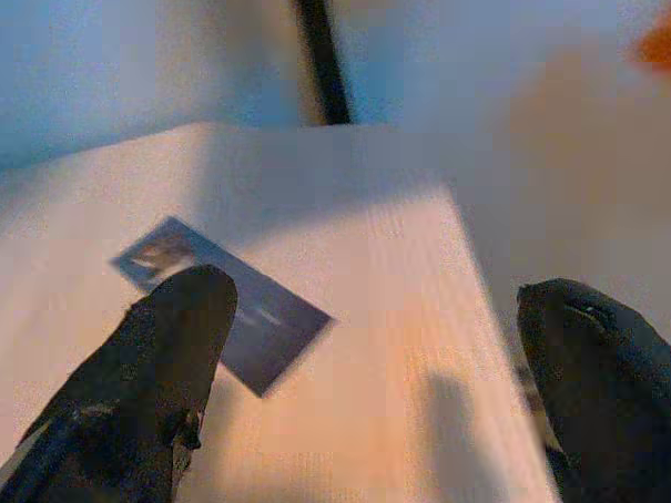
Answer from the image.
(1) between the spot at pixel (605, 351) and the small dark card seen at (268, 330) which is further from camera
Solution: The small dark card seen at (268, 330)
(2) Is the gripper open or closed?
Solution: The gripper is open.
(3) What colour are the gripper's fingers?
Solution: The gripper's fingers are black.
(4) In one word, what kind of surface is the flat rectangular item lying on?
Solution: Table
(5) Along the viewing direction, how far away is the spot at pixel (322, 494)?
Solution: 14.0 centimetres
(6) Could you figure out which of the spot at pixel (552, 306) and the spot at pixel (222, 452) is farther away?
Solution: The spot at pixel (222, 452)
